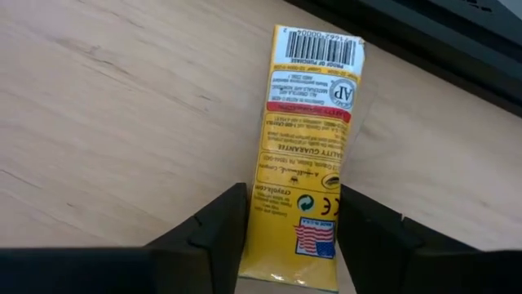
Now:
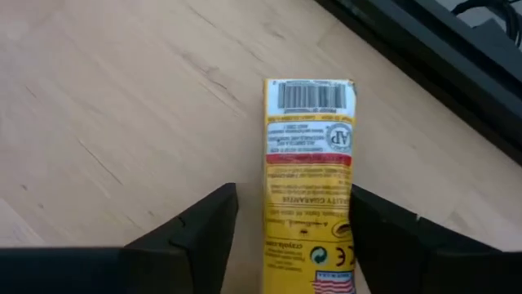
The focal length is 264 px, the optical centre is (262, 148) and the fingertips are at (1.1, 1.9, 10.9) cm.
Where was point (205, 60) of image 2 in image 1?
[85, 41]
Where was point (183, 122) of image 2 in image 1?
[77, 105]
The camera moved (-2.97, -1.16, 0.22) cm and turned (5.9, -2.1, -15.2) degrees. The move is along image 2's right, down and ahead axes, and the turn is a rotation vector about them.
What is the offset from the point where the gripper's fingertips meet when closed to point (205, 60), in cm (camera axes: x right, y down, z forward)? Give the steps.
In image 1: (85, 41)
Lens distortion: small
With the camera's turn undone = (85, 41) rotated by (-5.9, 2.1, 15.2) degrees = (134, 35)
Parallax in x = 134 − 205 = -71 px
Pixels from centre = 134 − 262 = -128 px
Depth = (focal length × move right − pixels from centre × move ahead) / parallax = (264 × (-2.97) − (-128) × 0.22) / (-71) = (-784.08 − (-28.16)) / (-71) = -755.92 / (-71) = 10.6 cm
Right of the camera = (x − centre x) × depth / focal length = (205 − 262) × 10.6 / 264 = -2.3 cm
Down from the camera = (y − centre y) × depth / focal length = (60 − 148) × 10.6 / 264 = -3.5 cm
Offset = (right, down, depth) − fingertips = (-2.3, -3.5, 10.6) − (1.1, 1.9, 10.9) = (-3.4, -5.4, -0.3) cm
Between the fingers? no
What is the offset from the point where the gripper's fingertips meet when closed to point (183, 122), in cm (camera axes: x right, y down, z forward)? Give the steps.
In image 1: (77, 105)
Lens distortion: small
With the camera's turn undone = (77, 105) rotated by (-5.9, 2.1, 15.2) degrees = (108, 89)
Parallax in x = 108 − 183 = -75 px
Pixels from centre = 108 − 262 = -154 px
Depth = (focal length × move right − pixels from centre × move ahead) / parallax = (264 × (-2.97) − (-154) × 0.22) / (-75) = (-784.08 − (-33.88)) / (-75) = -750.2 / (-75) = 10.0 cm
Right of the camera = (x − centre x) × depth / focal length = (183 − 262) × 10.0 / 264 = -3.0 cm
Down from the camera = (y − centre y) × depth / focal length = (122 − 148) × 10.0 / 264 = -1.0 cm
Offset = (right, down, depth) − fingertips = (-3.0, -1.0, 10.0) − (1.1, 1.9, 10.9) = (-4.1, -2.9, -0.9) cm
Between the fingers? no
